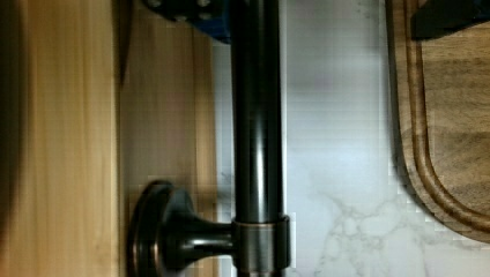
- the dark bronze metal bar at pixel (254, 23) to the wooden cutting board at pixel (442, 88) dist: 12.5 cm
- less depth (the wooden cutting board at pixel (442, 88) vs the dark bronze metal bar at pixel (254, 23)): the dark bronze metal bar
